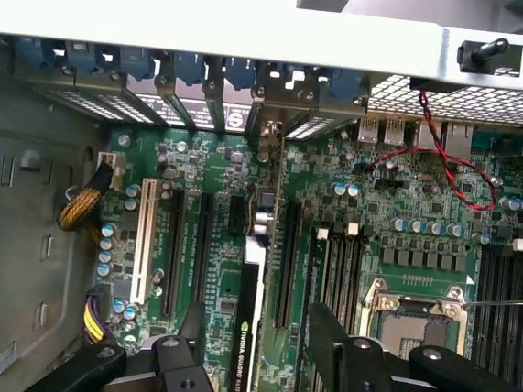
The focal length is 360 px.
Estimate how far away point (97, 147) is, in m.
0.26
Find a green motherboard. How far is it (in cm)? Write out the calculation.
Pixel: (379, 245)
Opposite edges: (99, 258), (479, 265)
Size in pixels = √((479 − 99)² + (265 − 258)²) = 380 px
Real size ≈ 27.2 cm
Depth = focal length × real size ÷ size in pixels = 360 × 27.2 ÷ 380 = 25.8 cm
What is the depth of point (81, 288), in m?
0.25
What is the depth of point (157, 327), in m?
0.26
